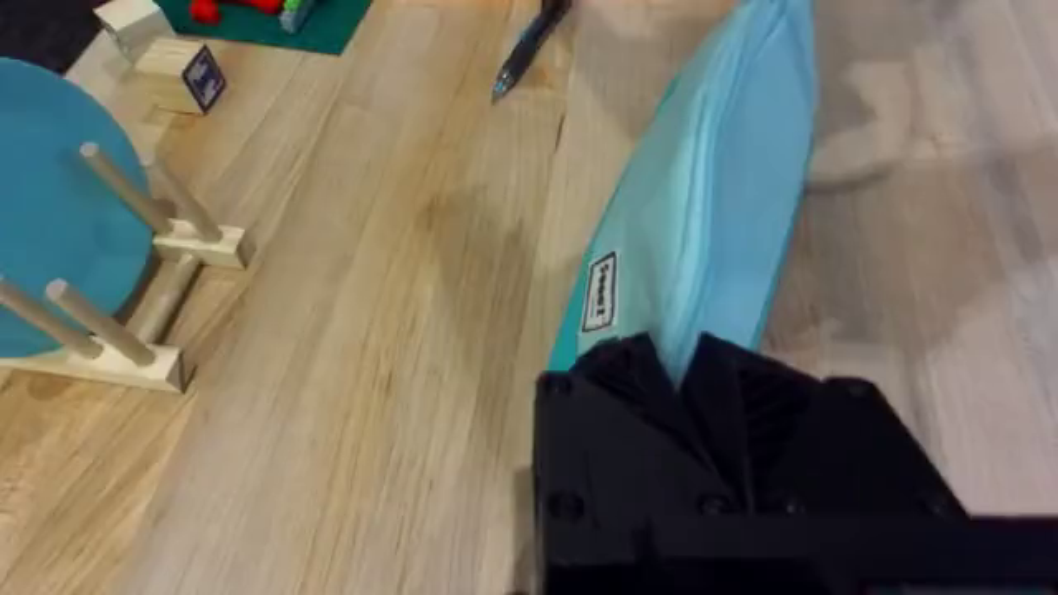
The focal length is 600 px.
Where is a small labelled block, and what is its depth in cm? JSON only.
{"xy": [177, 71], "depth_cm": 33.4}
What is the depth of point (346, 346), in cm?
27.8
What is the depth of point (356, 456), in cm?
25.2
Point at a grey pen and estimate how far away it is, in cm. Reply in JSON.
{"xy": [513, 71], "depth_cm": 36.3}
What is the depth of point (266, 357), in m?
0.276
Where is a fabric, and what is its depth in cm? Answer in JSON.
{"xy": [248, 25], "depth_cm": 39.7}
